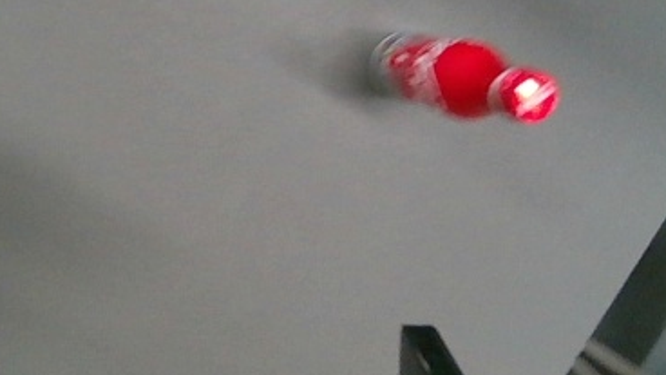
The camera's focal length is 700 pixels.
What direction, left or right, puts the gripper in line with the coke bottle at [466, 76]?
right

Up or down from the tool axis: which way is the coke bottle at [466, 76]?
up

